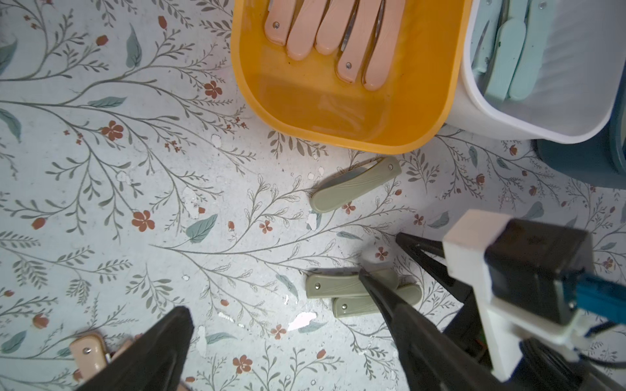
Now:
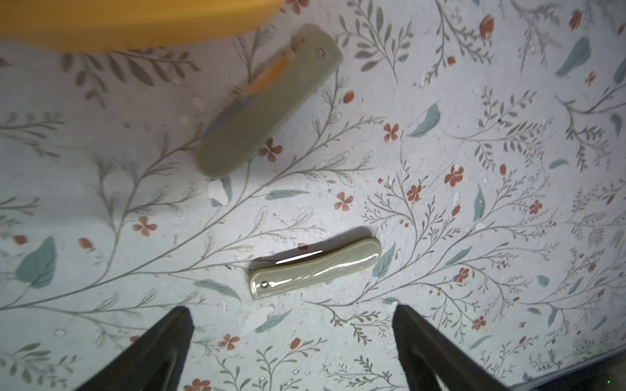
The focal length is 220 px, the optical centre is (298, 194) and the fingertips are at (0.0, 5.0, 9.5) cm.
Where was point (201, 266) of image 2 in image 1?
[285, 265]
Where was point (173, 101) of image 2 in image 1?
[309, 166]
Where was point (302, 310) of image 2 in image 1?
[334, 325]
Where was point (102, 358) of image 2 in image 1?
[197, 308]
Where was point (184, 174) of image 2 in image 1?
[299, 204]
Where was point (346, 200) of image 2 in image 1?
[383, 253]
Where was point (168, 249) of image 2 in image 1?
[271, 245]
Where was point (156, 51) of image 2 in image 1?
[311, 141]
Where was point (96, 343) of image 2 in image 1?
[200, 295]
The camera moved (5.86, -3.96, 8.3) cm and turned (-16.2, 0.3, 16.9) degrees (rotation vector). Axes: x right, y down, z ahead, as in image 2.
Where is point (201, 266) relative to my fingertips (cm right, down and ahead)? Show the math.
Same point in image 1: (285, 265)
Lens distortion: small
Without the rotation = (285, 265) rotated by (16.2, -0.3, -16.9) degrees = (296, 202)
Parallax in x = 296 − 201 = 95 px
Pixels from centre = 296 − 298 = -2 px
Depth = (focal length × move right − pixels from centre × move ahead) ÷ parallax = (220 × 5.86 − (-2) × 8.3) ÷ 95 = (1289.2 − (-16.6)) ÷ 95 = 1305.8 ÷ 95 = 13.7 cm
Right of the camera ≈ -6.0 cm
Down from the camera ≈ 4.3 cm
From the fingertips = (right, down, depth) − fingertips = (-6.0, 4.3, 13.7) − (0.0, 5.0, 9.5) = (-6.0, -0.7, 4.2) cm
Between the fingers? no
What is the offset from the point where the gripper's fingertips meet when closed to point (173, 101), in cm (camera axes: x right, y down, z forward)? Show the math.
Same point in image 1: (309, 166)
Lens distortion: small
Without the rotation = (309, 166) rotated by (16.2, -0.3, -16.9) degrees = (290, 97)
Parallax in x = 290 − 173 = 117 px
Pixels from centre = 290 − 298 = -8 px
Depth = (focal length × move right − pixels from centre × move ahead) ÷ parallax = (220 × 5.86 − (-8) × 8.3) ÷ 117 = (1289.2 − (-66.4)) ÷ 117 = 1355.6 ÷ 117 = 11.6 cm
Right of the camera ≈ -6.6 cm
Down from the camera ≈ -4.6 cm
From the fingertips = (right, down, depth) − fingertips = (-6.6, -4.6, 11.6) − (0.0, 5.0, 9.5) = (-6.6, -9.6, 2.1) cm
Between the fingers? no
